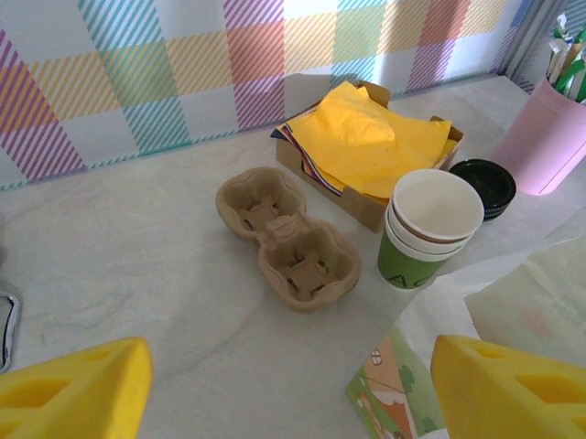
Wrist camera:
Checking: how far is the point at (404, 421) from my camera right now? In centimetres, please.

~26.2 cm

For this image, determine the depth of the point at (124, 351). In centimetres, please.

~8.1 cm

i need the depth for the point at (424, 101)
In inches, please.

~27.2 in

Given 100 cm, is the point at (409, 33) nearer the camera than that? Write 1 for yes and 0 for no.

1

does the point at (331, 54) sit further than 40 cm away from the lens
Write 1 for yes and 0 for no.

1

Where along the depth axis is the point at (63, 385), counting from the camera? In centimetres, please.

~6.9 cm

